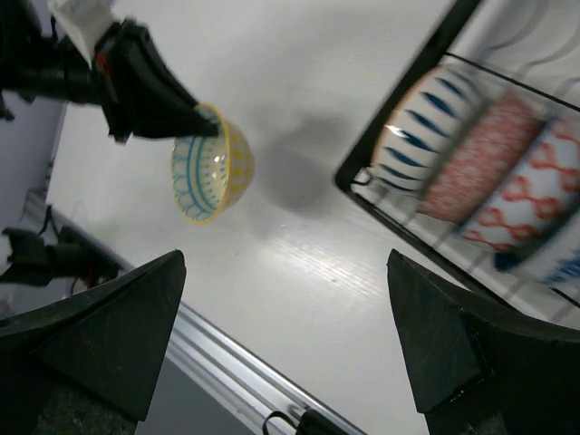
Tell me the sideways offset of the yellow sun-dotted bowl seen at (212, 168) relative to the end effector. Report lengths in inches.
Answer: 3.6 in left
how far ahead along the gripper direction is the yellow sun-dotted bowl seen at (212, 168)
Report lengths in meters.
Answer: roughly 0.217 m
